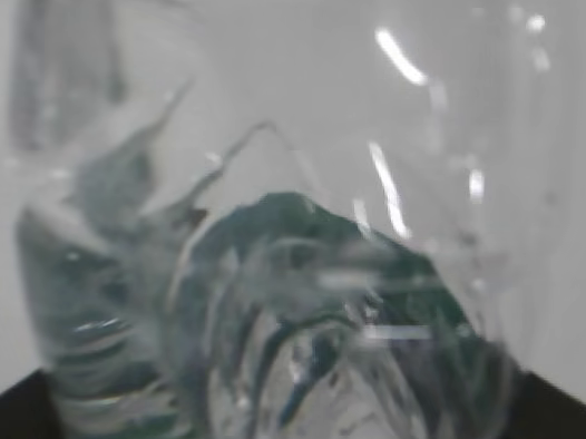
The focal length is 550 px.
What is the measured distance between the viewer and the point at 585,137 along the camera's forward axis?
1.099ft

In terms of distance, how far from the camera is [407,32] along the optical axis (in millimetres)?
335

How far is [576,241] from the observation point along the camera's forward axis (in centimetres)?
33.8

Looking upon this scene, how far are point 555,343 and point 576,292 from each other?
3.3 centimetres

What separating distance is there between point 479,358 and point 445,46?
28.7cm

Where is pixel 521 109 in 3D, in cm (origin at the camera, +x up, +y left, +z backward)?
(6.7, -14.0, -33.7)

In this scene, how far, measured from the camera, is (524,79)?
33.7 cm

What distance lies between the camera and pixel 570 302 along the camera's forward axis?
340mm

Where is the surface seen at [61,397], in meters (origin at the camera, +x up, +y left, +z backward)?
(-0.024, 0.031, -0.075)

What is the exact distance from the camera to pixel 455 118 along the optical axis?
336mm

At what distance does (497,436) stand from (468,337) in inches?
0.94

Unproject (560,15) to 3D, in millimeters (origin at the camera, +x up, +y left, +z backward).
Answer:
(125, -164, -333)

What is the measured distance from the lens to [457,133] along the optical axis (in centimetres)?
33.6

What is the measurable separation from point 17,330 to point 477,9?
325 mm

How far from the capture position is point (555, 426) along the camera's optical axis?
0.229 feet

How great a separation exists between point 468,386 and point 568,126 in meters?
0.302

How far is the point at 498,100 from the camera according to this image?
33.7cm

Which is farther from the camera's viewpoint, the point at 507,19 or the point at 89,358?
the point at 507,19

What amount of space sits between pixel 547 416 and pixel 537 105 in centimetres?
30.4
